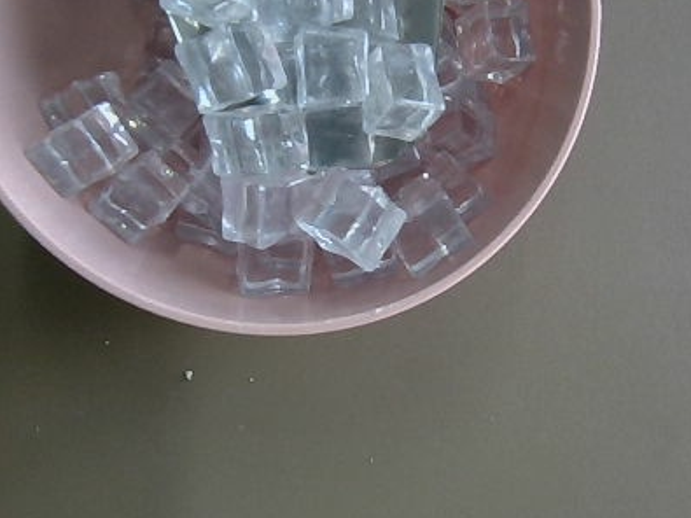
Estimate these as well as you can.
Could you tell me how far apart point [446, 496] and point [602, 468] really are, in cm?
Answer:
Approximately 7.0 centimeters.
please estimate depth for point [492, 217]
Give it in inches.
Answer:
Roughly 10.4 inches from the viewpoint.
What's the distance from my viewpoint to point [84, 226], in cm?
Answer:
That's 27.2 centimeters.
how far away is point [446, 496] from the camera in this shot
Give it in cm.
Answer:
Somewhere near 34.0 centimeters.
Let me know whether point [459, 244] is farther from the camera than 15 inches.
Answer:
Nope
